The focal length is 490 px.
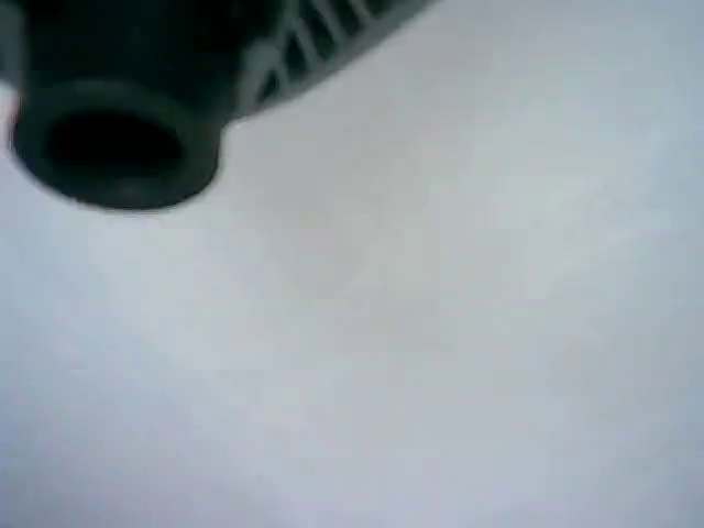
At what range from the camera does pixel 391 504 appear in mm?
204

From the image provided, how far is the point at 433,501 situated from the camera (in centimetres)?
20.6

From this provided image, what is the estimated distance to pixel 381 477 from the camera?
0.208m

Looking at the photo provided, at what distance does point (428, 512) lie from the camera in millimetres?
203

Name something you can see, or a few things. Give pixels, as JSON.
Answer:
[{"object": "black sleeve", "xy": [116, 143]}]

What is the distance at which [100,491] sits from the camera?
0.631 feet
